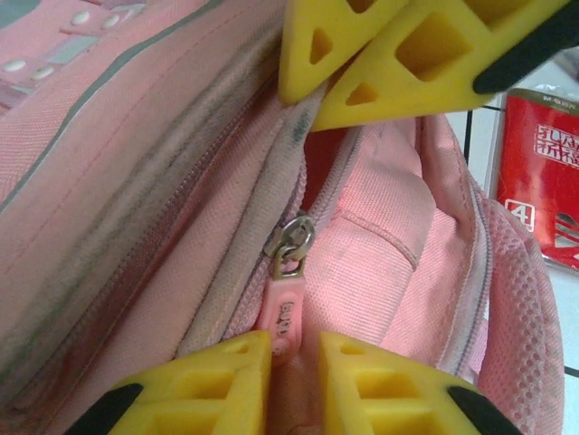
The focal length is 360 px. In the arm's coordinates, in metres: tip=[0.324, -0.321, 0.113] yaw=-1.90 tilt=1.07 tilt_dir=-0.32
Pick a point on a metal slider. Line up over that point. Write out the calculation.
Metal slider: at (290, 241)
Going straight down, the gripper lands at: (293, 350)
Error right in the image ≈ -0.001 m
Error up in the image ≈ 0.018 m
Image right, in the arm's axes = (cos(yaw), sin(yaw)) = (cos(-1.90), sin(-1.90)) = (-0.323, -0.946)
Image up, in the arm's axes = (-sin(yaw), cos(yaw)) = (0.946, -0.323)
Move = error right × image right + error up × image up = -0.001 × (-0.323, -0.946) + 0.018 × (0.946, -0.323) = (0.017, -0.005) m
Goal = tip + move = (0.324, -0.321) + (0.017, -0.005) = (0.341, -0.326) m
Length of the move = √(0.017² + (-0.005)²) = 0.018 m
Lined up to begin with (within 0.02 m)? 0.018 < 0.02, so yes
